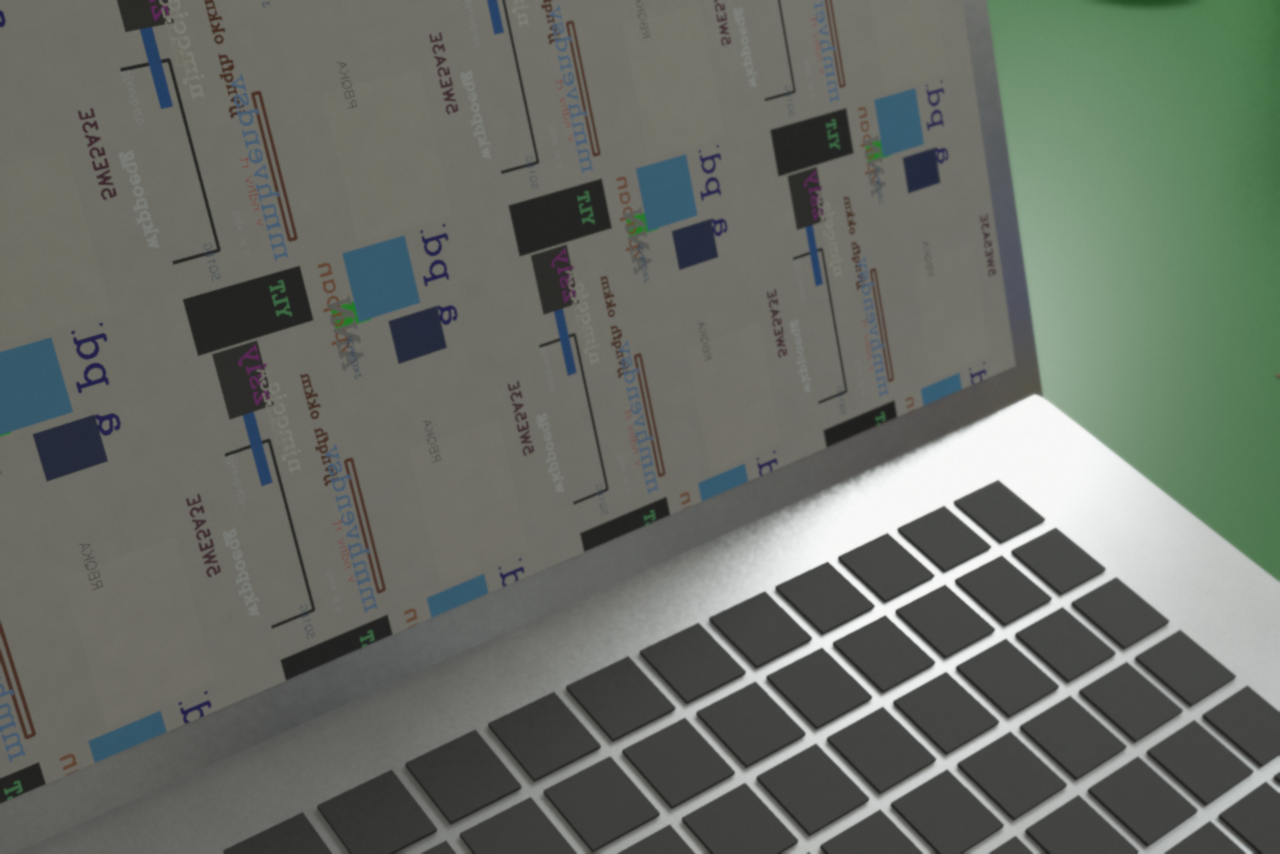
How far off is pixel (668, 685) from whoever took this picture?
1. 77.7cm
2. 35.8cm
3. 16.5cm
2.

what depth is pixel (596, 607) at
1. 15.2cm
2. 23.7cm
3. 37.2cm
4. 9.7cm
3.

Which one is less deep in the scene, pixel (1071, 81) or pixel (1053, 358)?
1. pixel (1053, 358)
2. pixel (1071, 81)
1.

